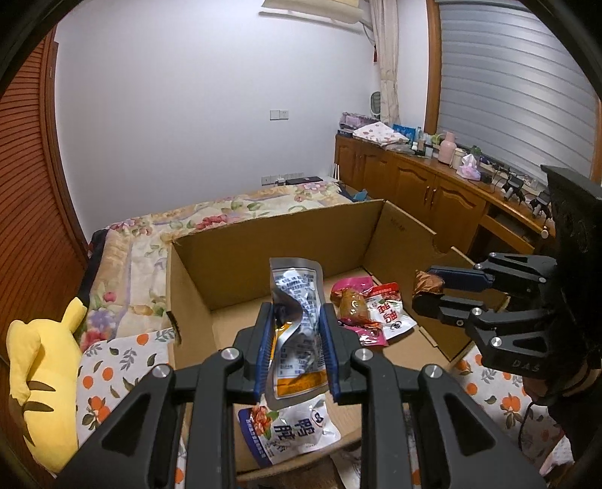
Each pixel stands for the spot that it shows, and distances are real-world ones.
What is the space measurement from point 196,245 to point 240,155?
179.0cm

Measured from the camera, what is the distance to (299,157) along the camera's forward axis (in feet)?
6.802

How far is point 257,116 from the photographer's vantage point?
1690 millimetres

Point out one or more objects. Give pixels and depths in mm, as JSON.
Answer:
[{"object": "silver foil packet", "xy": [297, 301], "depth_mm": 112}, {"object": "cardboard box", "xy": [263, 241], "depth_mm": 283}]

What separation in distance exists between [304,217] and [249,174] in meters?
1.819

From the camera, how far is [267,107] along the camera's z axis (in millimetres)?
1681

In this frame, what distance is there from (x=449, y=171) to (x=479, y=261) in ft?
2.135

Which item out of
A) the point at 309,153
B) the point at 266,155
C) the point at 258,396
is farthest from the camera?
the point at 309,153

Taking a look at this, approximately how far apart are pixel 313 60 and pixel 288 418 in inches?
89.28

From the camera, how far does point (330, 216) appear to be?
1.015ft

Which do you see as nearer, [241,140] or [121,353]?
[121,353]

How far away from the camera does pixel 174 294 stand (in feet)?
0.576

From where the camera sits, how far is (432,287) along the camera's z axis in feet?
0.468

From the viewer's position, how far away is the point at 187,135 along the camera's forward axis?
151.4 cm

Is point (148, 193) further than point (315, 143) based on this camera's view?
No

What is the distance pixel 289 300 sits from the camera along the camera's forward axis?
113mm

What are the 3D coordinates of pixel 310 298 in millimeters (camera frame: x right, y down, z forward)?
(5, 28, 120)

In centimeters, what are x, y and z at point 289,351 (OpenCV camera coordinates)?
(-0.5, 5.2, 10.5)
